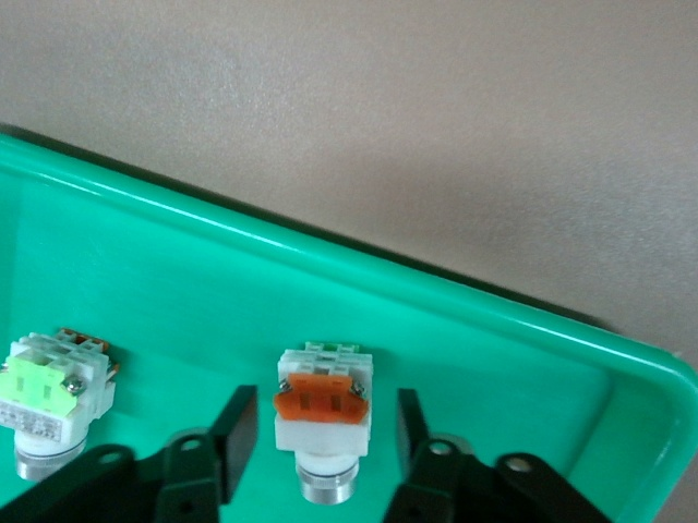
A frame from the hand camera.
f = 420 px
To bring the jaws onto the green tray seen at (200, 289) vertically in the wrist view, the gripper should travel 2 inches up.
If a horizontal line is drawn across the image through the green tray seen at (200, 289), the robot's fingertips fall below it.
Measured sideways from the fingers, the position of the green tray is 2 inches left.
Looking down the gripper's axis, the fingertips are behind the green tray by 1 inch.
